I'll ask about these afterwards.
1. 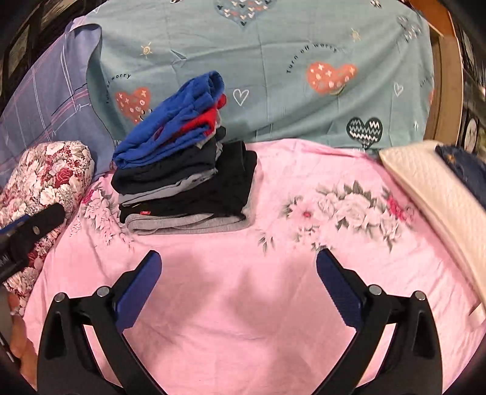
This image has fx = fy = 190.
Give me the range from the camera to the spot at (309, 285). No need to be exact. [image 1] 10 inches
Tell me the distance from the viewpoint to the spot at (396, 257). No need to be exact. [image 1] 10 inches
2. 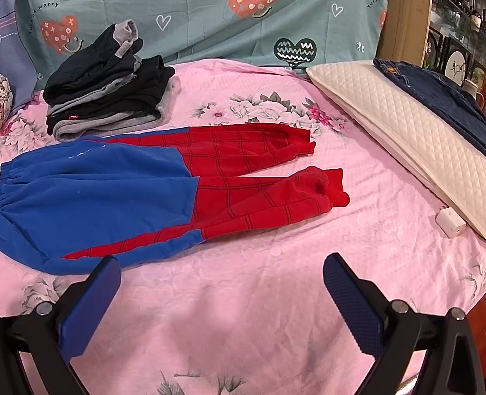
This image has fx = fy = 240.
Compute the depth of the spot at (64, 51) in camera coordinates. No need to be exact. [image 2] 19 inches
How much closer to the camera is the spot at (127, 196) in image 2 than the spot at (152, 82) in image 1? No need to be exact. 4 inches
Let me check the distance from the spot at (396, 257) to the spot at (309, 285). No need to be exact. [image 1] 7 inches
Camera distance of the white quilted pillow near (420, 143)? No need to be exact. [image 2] 15 inches
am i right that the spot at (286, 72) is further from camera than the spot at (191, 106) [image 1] Yes
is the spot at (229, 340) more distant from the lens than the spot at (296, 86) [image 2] No
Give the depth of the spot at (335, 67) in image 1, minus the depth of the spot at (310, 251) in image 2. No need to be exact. 3 inches
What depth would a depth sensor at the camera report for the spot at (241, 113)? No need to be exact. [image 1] 19 inches
